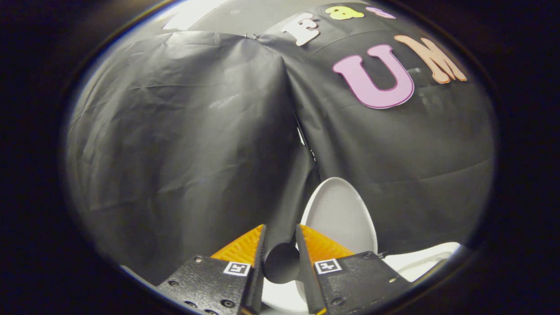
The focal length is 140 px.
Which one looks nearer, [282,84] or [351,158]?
[351,158]

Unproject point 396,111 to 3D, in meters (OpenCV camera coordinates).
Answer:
(0.401, -0.189, 0.351)

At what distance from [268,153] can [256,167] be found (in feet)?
0.24

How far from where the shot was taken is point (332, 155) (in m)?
0.54

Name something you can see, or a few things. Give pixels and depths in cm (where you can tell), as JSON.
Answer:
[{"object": "black cloth wall", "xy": [181, 129], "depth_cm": 37.7}, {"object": "small square black-and-white marker", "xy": [237, 268]}]

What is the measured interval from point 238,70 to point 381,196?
939 mm

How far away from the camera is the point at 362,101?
44.7 cm

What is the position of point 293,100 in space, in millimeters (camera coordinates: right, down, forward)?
(60, -308, 621)

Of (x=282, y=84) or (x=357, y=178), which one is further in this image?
(x=282, y=84)

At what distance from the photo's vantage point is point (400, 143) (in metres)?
0.36

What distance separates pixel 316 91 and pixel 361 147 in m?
0.35

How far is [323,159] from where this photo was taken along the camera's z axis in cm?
54.7

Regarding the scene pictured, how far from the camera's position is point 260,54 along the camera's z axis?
2.184 feet

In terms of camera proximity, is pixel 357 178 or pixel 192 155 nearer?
pixel 192 155

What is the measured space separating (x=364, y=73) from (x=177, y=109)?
71.8 centimetres

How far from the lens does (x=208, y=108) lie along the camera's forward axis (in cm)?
45.8

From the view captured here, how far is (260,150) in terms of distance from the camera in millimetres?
488

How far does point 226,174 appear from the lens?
0.41 meters
